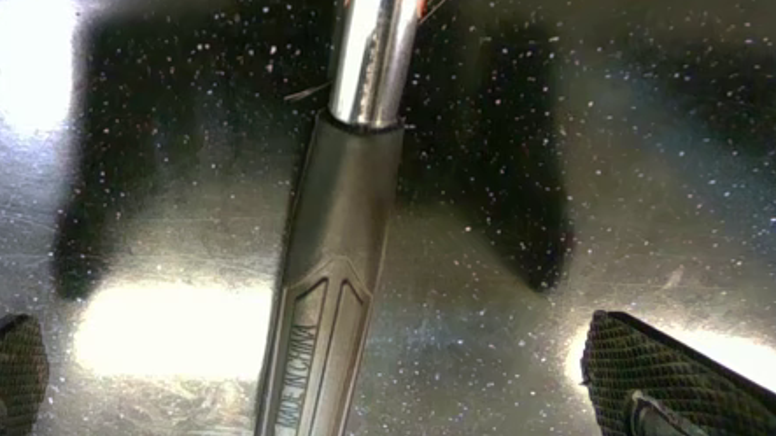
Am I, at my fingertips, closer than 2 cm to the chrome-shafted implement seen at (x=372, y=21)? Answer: nope
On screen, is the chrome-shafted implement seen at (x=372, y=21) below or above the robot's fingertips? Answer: above
